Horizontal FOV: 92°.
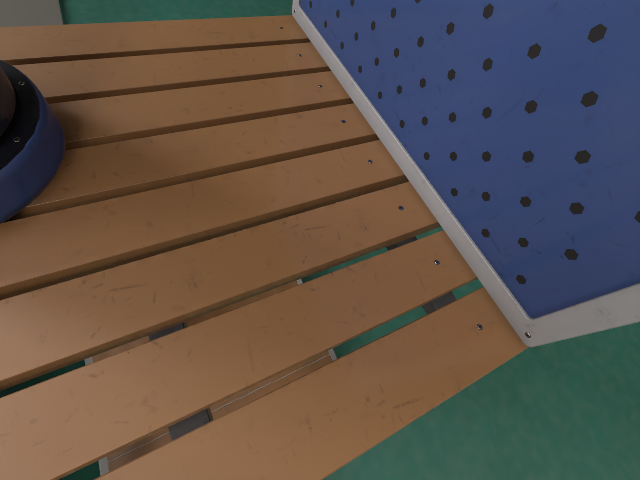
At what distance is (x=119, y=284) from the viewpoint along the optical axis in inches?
9.67

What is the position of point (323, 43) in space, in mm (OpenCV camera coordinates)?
(5, -278, 434)

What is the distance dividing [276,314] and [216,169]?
16.8 centimetres

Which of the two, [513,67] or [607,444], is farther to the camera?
[607,444]

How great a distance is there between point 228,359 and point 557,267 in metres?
0.264

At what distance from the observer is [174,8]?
1.895 metres

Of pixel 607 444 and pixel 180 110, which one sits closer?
pixel 180 110

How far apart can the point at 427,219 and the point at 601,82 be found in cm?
17.6

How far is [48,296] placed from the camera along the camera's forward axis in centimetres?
23.2

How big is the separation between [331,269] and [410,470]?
2.270 ft

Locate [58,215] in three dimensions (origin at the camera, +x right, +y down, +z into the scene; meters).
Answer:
(-0.225, -0.021, 0.264)

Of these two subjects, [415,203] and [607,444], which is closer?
[415,203]

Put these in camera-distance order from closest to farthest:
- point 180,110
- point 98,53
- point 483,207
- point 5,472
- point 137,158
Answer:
point 5,472 → point 483,207 → point 137,158 → point 180,110 → point 98,53

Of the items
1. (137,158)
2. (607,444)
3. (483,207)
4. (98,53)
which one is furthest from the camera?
(607,444)

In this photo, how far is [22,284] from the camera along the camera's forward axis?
238 mm

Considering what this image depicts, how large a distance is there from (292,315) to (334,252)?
2.89 inches

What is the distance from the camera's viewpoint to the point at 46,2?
1657 mm

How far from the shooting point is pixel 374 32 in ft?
1.119

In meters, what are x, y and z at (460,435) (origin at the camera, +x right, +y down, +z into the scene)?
(0.463, 0.645, 1.012)

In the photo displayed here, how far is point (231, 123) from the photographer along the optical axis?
1.159 feet

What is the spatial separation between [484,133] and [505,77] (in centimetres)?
4.3

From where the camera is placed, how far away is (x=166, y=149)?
319 mm

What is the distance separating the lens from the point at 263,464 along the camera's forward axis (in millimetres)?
206
